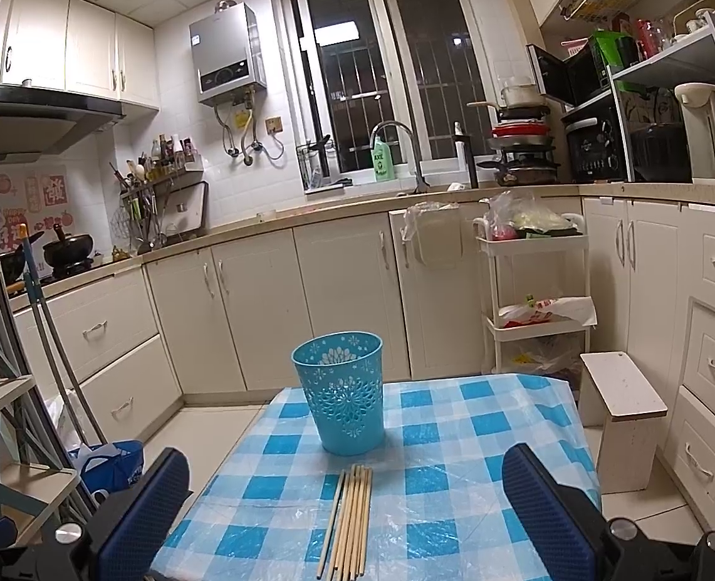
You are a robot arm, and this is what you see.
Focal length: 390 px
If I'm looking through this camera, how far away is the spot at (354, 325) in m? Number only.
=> 1.54
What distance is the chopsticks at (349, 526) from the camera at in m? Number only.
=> 0.39
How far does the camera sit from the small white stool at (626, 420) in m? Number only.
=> 0.74
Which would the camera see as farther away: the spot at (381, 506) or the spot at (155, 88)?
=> spot at (155, 88)
